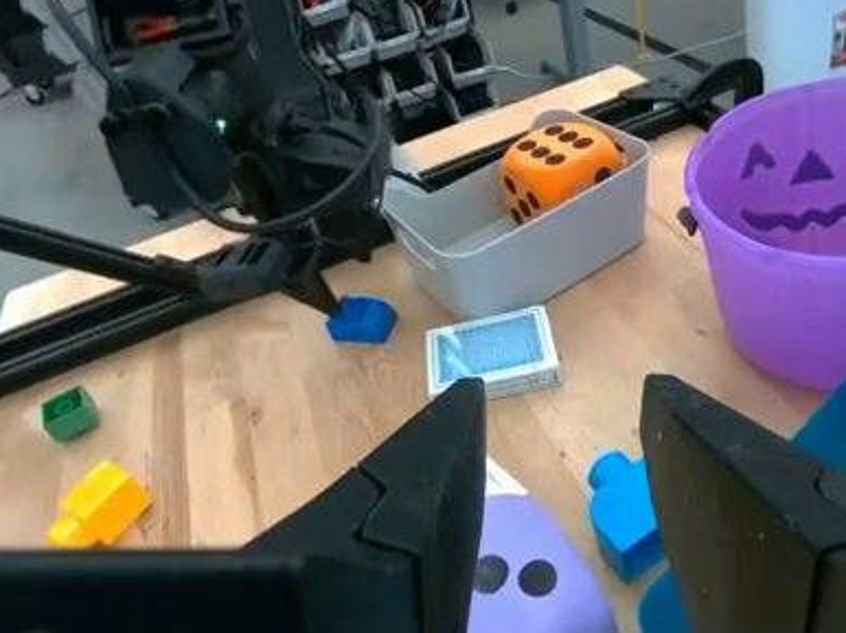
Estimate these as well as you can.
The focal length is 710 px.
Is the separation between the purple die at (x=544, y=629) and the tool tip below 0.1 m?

no

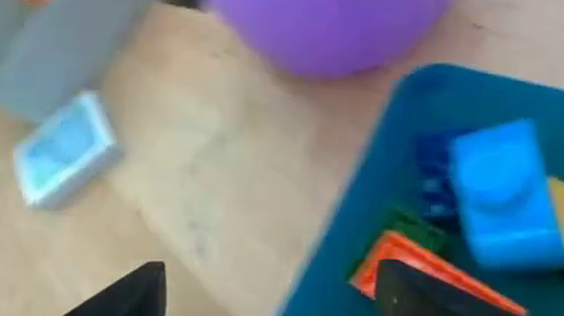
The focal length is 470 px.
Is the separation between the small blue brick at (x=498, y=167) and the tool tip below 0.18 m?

yes

